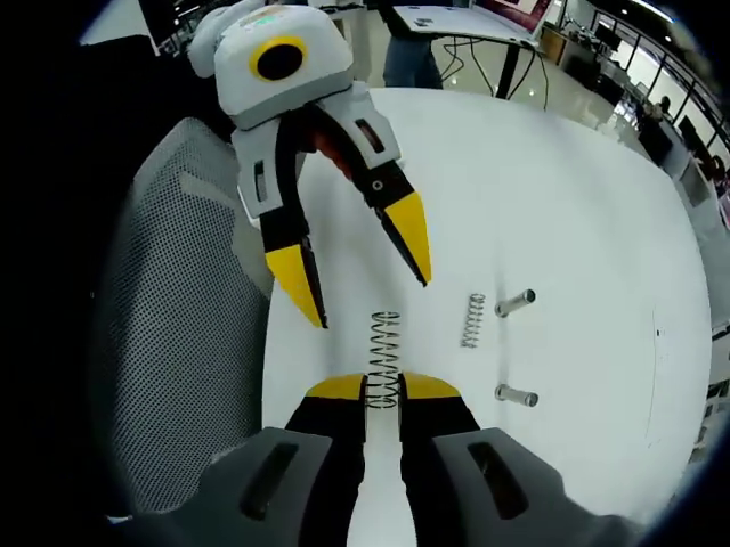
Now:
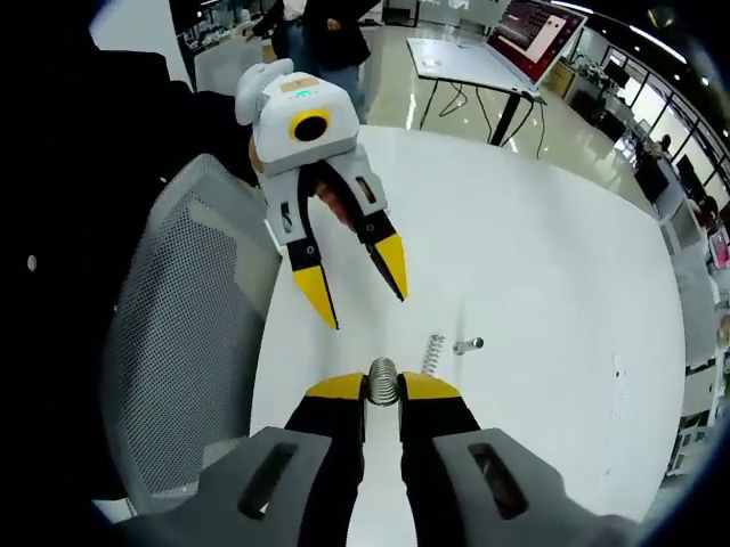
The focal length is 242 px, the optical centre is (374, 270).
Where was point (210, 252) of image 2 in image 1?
[202, 225]
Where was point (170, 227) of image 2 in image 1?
[154, 200]
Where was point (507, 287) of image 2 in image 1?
[542, 237]
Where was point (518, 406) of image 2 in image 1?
[569, 371]
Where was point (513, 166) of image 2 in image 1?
[525, 118]
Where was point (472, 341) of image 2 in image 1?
[522, 295]
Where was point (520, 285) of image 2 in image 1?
[555, 235]
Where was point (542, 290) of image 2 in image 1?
[577, 239]
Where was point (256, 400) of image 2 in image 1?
[268, 394]
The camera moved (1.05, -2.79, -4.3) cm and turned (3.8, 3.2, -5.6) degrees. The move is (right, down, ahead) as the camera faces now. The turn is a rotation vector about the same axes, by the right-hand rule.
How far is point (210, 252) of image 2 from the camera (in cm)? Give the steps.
In image 1: (202, 225)
Lens distortion: too large to triangulate
Depth ≈ 22.7 cm
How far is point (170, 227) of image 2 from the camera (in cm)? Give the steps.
In image 1: (154, 200)
Lens distortion: too large to triangulate
Depth ≈ 17.5 cm
